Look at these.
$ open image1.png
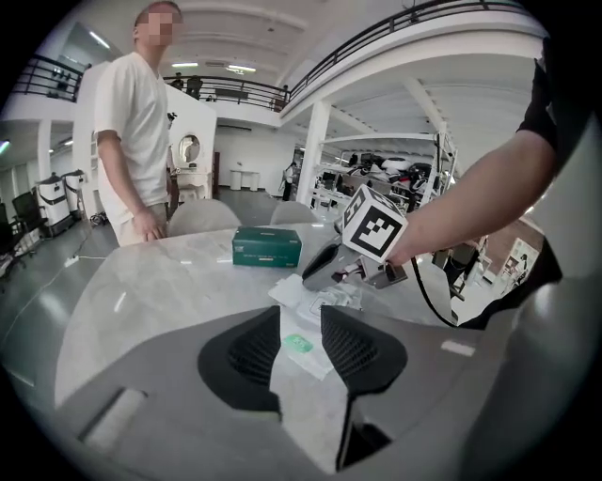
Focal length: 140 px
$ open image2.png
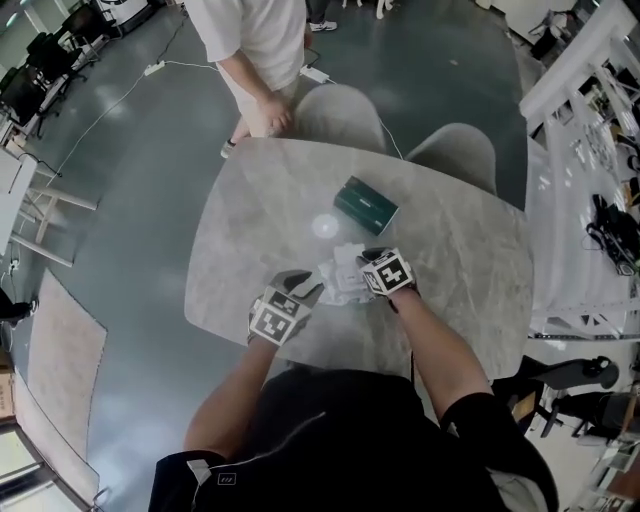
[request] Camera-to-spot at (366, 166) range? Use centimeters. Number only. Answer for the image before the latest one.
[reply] 141.5
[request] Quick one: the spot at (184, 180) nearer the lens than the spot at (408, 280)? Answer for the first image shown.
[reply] no
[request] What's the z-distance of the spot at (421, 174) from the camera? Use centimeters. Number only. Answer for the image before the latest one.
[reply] 98.1
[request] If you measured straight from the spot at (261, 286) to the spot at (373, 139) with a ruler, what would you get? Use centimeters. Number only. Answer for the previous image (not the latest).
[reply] 196.2
